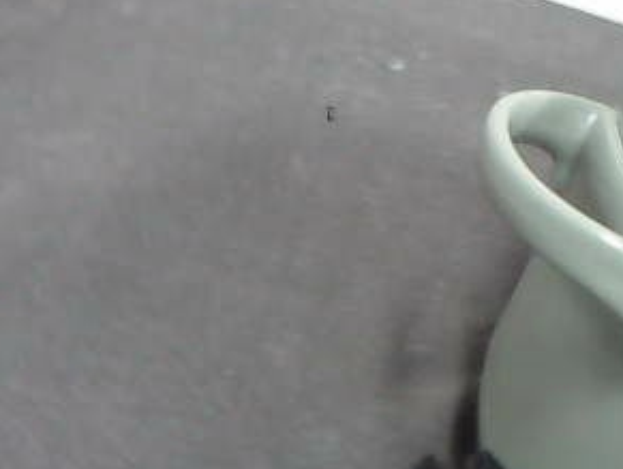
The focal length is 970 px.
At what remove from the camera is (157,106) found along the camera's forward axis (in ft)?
1.456

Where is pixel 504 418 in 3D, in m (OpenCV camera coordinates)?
(0.051, 0.049, 0.255)

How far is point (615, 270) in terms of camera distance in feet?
0.582

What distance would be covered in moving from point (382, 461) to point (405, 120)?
23.5 cm

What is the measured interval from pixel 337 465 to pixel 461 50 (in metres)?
0.365

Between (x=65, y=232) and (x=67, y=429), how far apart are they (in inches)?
3.61

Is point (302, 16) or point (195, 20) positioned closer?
point (195, 20)

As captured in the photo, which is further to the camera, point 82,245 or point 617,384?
point 82,245

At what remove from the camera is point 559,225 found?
7.17 inches

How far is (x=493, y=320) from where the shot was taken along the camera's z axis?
0.367m

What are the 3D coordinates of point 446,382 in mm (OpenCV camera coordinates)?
(46, 51, 331)

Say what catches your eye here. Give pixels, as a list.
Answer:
- small curved side handle [596, 217]

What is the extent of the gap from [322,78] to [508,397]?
28.7cm

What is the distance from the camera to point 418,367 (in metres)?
0.335

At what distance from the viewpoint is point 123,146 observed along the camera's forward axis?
16.12 inches

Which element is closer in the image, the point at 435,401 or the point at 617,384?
the point at 617,384

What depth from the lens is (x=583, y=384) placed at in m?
0.210

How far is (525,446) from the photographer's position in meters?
0.237
